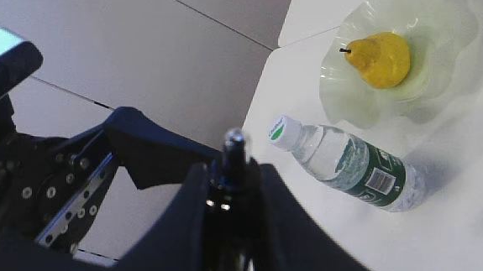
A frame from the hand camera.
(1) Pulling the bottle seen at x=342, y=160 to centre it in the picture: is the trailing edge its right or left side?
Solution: right
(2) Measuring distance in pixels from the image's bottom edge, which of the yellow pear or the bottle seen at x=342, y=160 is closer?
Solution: the bottle
